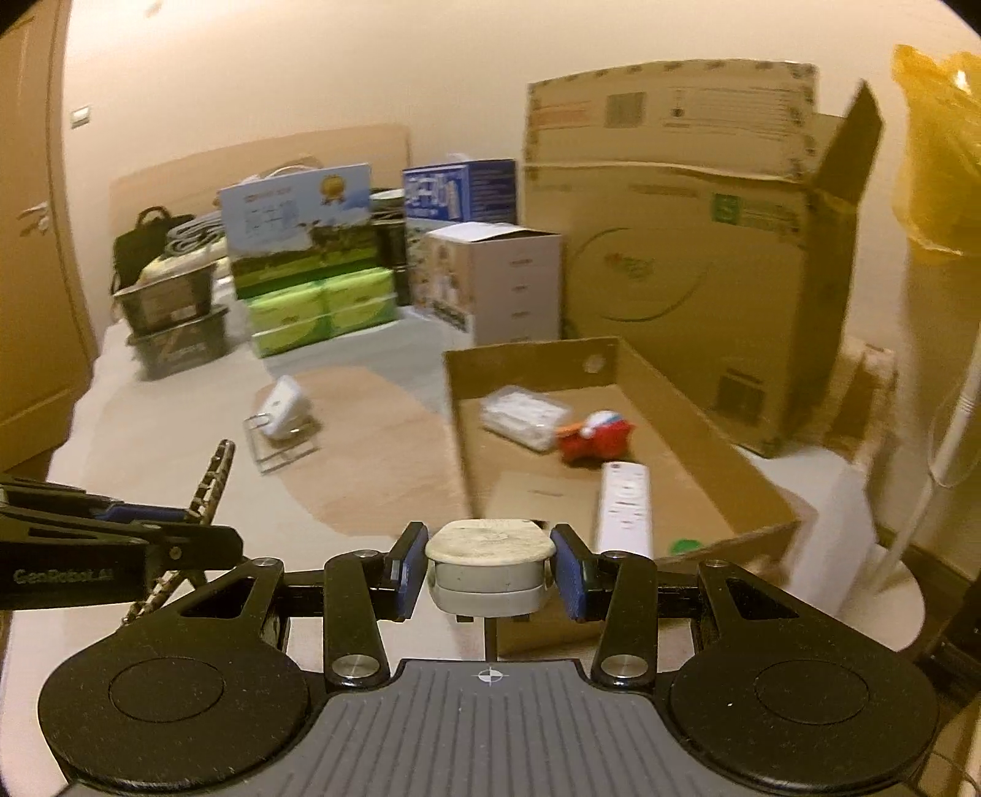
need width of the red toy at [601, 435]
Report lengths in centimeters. 4.1 centimeters.
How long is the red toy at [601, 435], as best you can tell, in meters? 0.065 meters.
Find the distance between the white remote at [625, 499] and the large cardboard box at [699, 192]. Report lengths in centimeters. 29.7 centimeters.
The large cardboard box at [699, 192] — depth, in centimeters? 36.4 centimeters.
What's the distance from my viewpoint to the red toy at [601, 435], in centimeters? 39.5 centimeters.
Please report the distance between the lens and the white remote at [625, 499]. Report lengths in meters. 0.353 meters.
